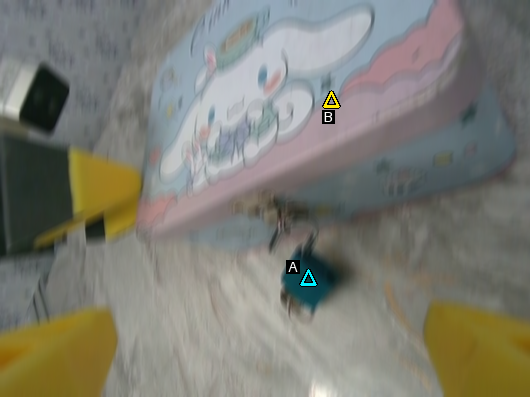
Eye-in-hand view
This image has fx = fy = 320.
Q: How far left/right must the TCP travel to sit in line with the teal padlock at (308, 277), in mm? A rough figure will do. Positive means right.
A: 19
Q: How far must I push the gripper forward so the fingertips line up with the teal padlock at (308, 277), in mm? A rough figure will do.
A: 52
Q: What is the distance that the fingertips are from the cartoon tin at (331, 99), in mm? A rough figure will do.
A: 68
